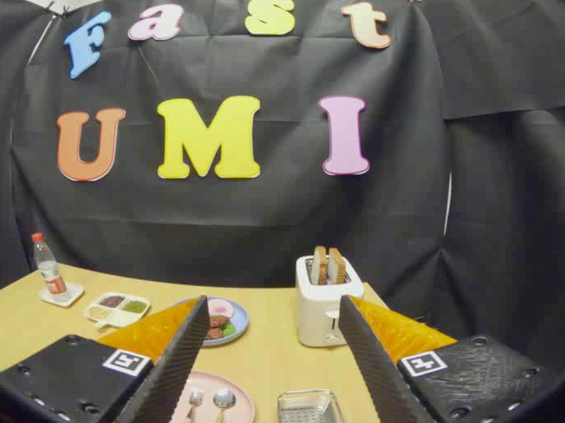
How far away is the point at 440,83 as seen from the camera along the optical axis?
77.2 centimetres

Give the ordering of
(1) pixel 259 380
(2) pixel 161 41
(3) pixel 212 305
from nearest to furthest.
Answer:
1. (1) pixel 259 380
2. (3) pixel 212 305
3. (2) pixel 161 41

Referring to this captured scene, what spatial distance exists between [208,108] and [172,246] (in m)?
0.541

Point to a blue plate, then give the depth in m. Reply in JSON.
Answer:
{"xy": [236, 322], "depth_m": 0.571}

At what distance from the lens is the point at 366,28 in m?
0.766

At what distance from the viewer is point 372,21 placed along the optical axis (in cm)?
75.9

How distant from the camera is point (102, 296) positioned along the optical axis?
1.836ft

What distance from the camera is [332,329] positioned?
453mm

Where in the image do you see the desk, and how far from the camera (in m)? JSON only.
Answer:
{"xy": [277, 363], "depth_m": 0.440}

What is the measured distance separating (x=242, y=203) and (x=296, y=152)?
0.258 m

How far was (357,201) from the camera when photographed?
88.5cm

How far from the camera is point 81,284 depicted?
0.612 metres

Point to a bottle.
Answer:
(46, 265)

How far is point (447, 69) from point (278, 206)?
35.43 inches

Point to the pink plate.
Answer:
(243,403)

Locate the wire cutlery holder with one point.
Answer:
(309,416)

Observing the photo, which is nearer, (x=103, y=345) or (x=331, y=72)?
(x=103, y=345)

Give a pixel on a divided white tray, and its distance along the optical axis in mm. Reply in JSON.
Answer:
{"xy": [117, 308], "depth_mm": 527}

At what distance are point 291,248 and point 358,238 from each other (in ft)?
0.798

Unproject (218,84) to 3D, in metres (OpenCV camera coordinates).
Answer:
(-0.218, -0.484, 0.766)

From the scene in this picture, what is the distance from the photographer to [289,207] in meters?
0.853

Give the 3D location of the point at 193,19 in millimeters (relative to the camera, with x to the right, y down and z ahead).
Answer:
(-348, -825, 693)

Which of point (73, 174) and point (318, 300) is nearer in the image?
point (318, 300)
